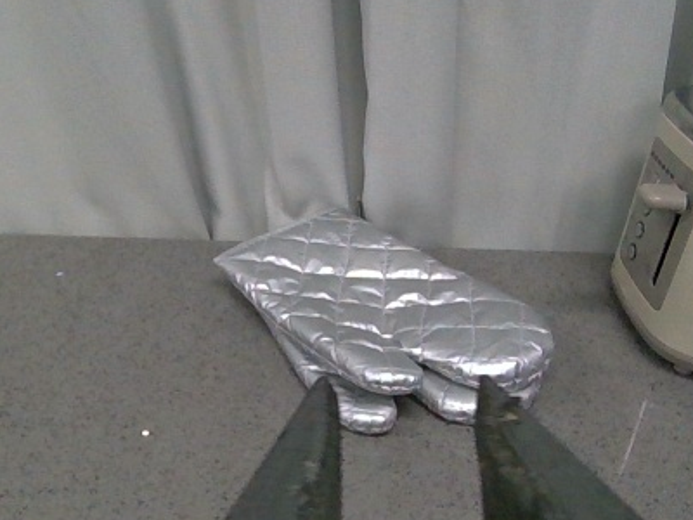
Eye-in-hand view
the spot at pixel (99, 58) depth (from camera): 59 cm
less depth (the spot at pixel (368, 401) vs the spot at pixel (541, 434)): the spot at pixel (541, 434)
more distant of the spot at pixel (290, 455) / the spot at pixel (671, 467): the spot at pixel (671, 467)
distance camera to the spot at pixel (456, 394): 48 cm
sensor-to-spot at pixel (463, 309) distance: 53 cm
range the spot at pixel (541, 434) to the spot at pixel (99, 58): 59 cm
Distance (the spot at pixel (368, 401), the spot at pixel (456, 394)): 6 cm
